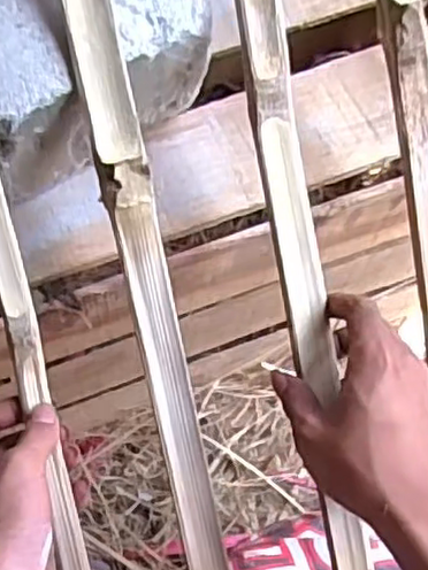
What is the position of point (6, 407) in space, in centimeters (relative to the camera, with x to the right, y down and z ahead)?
(-12.2, 7.1, 41.7)

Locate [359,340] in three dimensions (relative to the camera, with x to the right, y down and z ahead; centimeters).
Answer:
(7.8, 3.2, 41.5)

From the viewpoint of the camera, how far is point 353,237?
0.608m

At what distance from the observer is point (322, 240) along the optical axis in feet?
1.900

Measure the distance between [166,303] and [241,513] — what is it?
39.0 centimetres

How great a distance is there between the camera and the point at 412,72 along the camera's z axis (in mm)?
490

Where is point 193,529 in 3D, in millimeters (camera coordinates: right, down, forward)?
(-12, 148, 430)

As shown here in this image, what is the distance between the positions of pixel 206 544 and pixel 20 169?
260 mm

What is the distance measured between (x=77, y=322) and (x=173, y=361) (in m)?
0.110

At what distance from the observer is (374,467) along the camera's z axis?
0.373 meters

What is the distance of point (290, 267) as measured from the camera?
1.514 ft

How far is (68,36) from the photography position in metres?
0.446

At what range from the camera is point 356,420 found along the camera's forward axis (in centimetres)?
38.7

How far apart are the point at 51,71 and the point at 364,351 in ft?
0.779

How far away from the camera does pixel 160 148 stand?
54.7 centimetres

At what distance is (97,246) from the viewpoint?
0.502m
